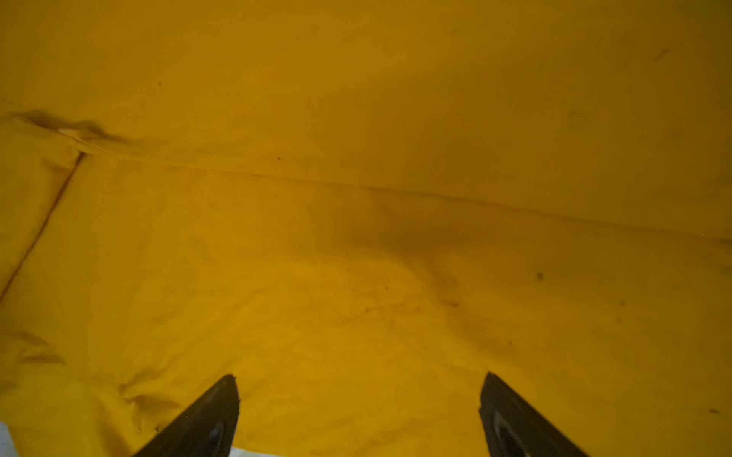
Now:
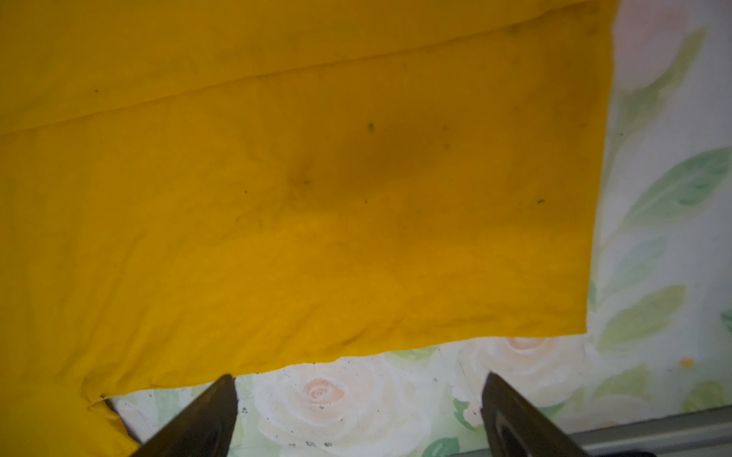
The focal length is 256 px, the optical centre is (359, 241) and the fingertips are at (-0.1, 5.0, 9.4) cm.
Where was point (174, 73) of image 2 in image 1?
[359, 167]
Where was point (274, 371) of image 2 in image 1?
out of view
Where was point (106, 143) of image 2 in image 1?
[266, 202]
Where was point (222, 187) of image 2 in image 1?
[365, 276]
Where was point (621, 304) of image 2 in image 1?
out of view
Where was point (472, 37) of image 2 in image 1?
[679, 234]
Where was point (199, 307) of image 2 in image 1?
[292, 378]
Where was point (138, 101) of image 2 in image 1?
[313, 178]
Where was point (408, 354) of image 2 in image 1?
out of view
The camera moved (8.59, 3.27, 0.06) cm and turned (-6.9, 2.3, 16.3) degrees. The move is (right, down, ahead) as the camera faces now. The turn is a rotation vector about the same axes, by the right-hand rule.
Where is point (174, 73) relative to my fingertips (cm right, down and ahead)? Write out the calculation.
Match in image 1: (359, 167)
Lens distortion: small
Without the rotation = (359, 167) rotated by (6.9, -2.3, -16.3) degrees = (322, 137)
Disparity in x = 322 - 174 = 148 px
Pixels from centre = 322 - 359 = -37 px
Depth = (focal length * move right - pixels from centre * move ahead) / disparity = (256 * 8.59 - (-37) * 0.06) / 148 = (2199.04 - (-2.22)) / 148 = 2201.26 / 148 = 14.9 cm
Right of the camera: about -10.8 cm
Down from the camera: about -9.2 cm
Offset = (right, down, depth) - fingertips = (-10.8, -9.2, 14.9) - (-0.1, 5.0, 9.4) = (-10.7, -14.2, 5.5) cm
Between the fingers? no
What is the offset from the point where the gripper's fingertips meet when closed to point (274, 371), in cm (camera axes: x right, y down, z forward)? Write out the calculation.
Match in image 1: out of view, so can't triangulate
Estimated depth: about 19.7 cm
Right of the camera: about -6.5 cm
Down from the camera: about 9.4 cm
Offset = (right, down, depth) - fingertips = (-6.5, 9.4, 19.7) - (-0.1, 5.0, 9.4) = (-6.4, 4.4, 10.3) cm
Between the fingers? no
